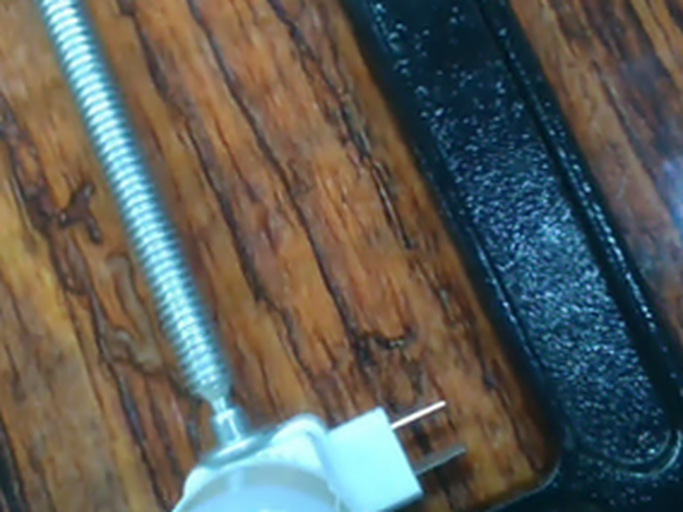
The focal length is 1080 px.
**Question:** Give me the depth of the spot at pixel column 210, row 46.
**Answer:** Estimated at 34.1 cm.

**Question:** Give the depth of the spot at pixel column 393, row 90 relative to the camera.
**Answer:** Depth: 32.6 cm.

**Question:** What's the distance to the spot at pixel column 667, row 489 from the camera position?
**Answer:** I'd estimate 31.4 cm.

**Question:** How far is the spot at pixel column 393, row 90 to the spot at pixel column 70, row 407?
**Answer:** Around 13.9 cm, point to point.

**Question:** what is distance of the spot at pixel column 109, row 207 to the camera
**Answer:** Around 33.7 cm.

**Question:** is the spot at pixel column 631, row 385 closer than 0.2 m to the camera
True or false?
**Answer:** False

